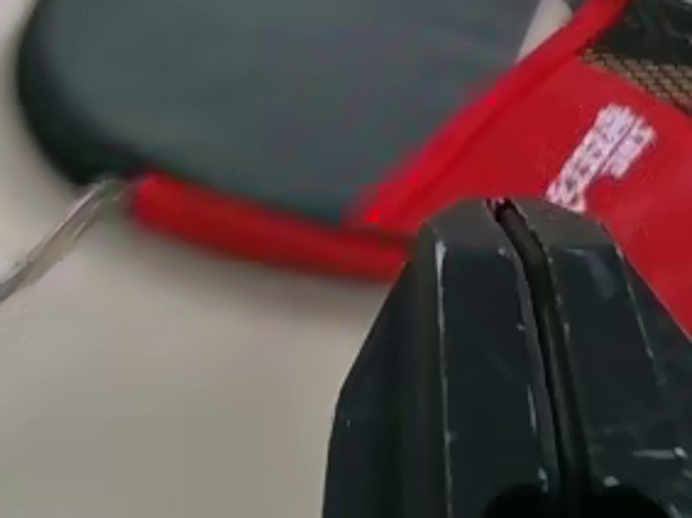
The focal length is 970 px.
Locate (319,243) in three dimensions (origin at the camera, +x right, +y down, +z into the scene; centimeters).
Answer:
(-0.6, -0.4, 22.5)

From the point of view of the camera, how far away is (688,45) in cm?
25.8

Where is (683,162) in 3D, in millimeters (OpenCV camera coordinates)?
(82, -23, 227)

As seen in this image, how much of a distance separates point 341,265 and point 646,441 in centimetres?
16.3

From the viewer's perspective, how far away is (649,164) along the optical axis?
0.228 metres

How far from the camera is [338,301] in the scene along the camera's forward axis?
225mm

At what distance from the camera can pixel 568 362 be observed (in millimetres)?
67

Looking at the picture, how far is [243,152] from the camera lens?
0.810 ft

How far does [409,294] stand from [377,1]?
231 millimetres

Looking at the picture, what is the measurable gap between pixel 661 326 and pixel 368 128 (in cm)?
18.6

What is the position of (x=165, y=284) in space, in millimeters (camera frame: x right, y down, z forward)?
(-41, 5, 229)

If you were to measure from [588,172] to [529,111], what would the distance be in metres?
0.026

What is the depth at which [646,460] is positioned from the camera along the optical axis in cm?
6.2

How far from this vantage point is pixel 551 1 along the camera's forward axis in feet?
0.936

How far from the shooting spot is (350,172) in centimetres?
24.0

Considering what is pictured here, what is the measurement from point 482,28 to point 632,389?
0.748ft

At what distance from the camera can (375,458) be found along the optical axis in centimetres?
6.7
